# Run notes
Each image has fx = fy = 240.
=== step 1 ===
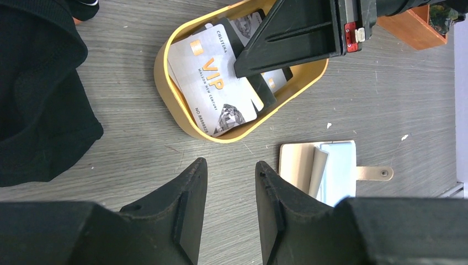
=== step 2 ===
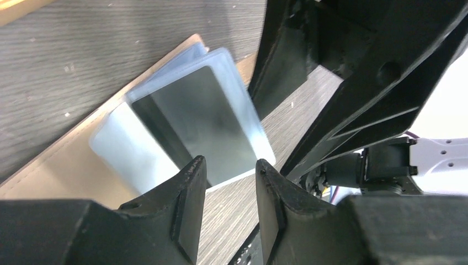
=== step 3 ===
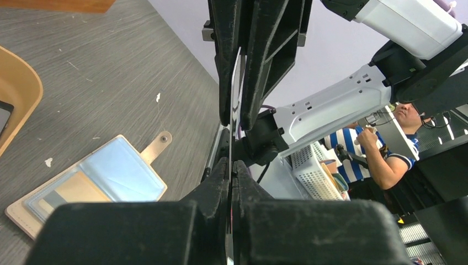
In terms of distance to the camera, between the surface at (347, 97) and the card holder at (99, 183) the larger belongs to the surface at (347, 97).
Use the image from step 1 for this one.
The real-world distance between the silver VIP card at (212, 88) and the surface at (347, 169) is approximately 25 centimetres.
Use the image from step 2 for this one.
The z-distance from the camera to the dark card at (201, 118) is 15 centimetres.
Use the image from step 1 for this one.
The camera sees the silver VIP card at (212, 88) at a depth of 19 centimetres.
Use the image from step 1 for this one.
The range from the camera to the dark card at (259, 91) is 20 centimetres.
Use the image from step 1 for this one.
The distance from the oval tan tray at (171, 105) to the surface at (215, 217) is 12 centimetres.
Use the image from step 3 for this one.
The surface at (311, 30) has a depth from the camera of 64 centimetres.
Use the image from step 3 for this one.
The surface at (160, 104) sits 45 centimetres from the camera.
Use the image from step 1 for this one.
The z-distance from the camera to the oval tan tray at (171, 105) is 19 centimetres.
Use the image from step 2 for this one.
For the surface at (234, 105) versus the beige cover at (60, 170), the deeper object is the surface at (234, 105).
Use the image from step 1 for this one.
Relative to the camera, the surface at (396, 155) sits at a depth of 44 centimetres.
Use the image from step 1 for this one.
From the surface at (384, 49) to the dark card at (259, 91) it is 34 centimetres.
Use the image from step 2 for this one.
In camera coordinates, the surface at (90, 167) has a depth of 13 centimetres.
